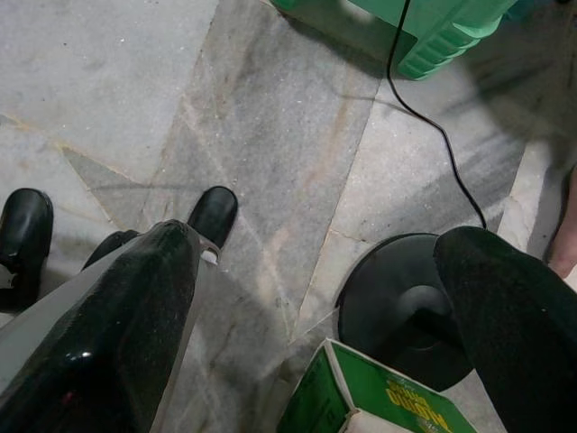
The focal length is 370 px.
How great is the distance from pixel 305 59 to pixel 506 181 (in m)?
0.450

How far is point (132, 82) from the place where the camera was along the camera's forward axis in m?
0.604

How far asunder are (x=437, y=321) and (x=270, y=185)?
0.362 metres

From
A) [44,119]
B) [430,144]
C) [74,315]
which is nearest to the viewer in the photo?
[74,315]

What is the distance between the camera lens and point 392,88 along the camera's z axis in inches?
25.91

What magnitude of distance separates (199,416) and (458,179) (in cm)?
64.6

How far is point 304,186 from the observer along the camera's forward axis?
65.2 cm

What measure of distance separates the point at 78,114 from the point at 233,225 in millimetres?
316

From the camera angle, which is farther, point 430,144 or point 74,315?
point 430,144

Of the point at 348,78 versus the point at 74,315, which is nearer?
the point at 74,315

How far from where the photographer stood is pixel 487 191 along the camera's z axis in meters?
0.702

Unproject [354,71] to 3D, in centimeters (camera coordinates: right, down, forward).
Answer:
(11.4, -26.0, 64.7)

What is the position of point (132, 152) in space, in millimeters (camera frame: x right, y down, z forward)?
(-267, -110, 611)

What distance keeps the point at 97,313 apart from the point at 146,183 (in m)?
0.600

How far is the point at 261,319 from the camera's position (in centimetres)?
65.8

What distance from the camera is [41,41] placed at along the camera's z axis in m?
0.583

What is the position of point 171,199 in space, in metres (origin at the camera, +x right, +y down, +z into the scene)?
(-0.204, -0.030, 0.624)

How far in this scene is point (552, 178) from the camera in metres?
0.719

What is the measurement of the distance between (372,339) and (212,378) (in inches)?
11.68

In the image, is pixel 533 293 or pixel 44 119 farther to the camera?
pixel 44 119

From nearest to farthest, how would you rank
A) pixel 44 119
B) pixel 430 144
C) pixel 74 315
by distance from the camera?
1. pixel 74 315
2. pixel 44 119
3. pixel 430 144

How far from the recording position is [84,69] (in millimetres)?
594

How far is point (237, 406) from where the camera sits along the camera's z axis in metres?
0.662
